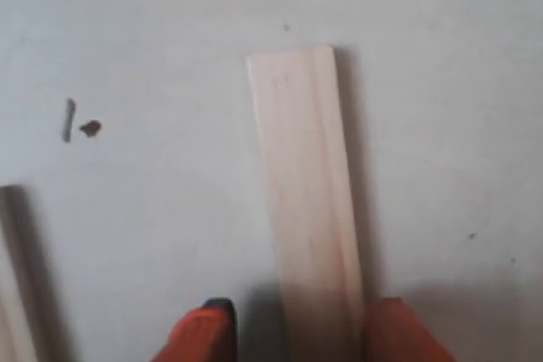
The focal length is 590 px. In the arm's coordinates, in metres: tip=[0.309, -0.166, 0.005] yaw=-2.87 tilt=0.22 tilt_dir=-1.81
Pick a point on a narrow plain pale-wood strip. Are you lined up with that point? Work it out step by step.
Narrow plain pale-wood strip: pixel (303, 198)
Where the gripper would land: (305, 335)
Gap right in the picture ≈ 0.000 m
Gap up in the picture ≈ 0.027 m
Picture right, in the arm's axes = (cos(yaw), sin(yaw)) = (cos(-2.87), sin(-2.87)) = (-0.963, -0.268)
Picture up, in the arm's axes = (-sin(yaw), cos(yaw)) = (0.268, -0.963)
Move = gap right * picture right + gap up * picture up = 0.000 * (-0.963, -0.268) + 0.027 * (0.268, -0.963) = (0.007, -0.026) m
Goal = tip + move = (0.309, -0.166) + (0.007, -0.026) = (0.316, -0.192) m
Distance to move = sqrt(0.007^2 + (-0.026)^2) = 0.027 m
Lined up (within 0.02 m)? 0.027 >= 0.02, so no
